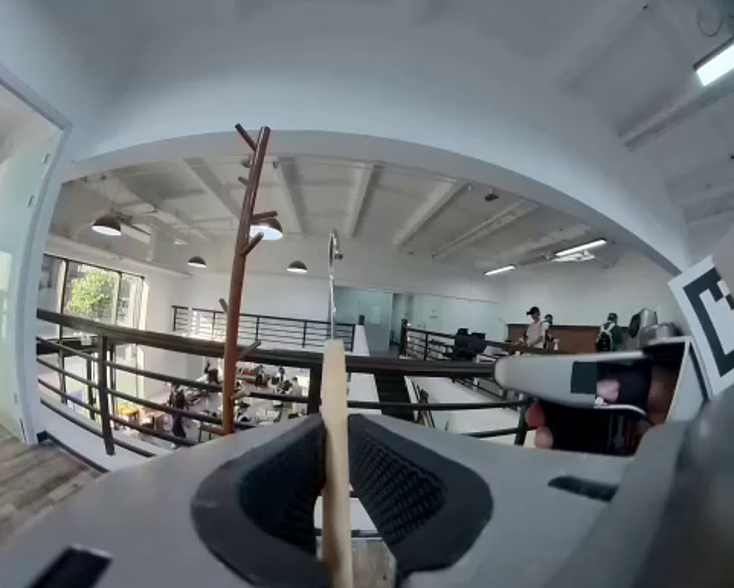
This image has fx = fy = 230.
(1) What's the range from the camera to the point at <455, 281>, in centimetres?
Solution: 648.6 centimetres
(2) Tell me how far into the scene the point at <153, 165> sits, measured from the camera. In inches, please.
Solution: 97.5 inches
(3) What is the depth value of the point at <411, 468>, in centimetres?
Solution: 6.5 centimetres
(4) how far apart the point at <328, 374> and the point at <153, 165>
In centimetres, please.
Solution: 461.0 centimetres
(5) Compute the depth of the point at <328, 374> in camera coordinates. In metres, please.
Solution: 0.117 metres
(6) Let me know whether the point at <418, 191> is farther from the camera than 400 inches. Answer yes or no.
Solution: No
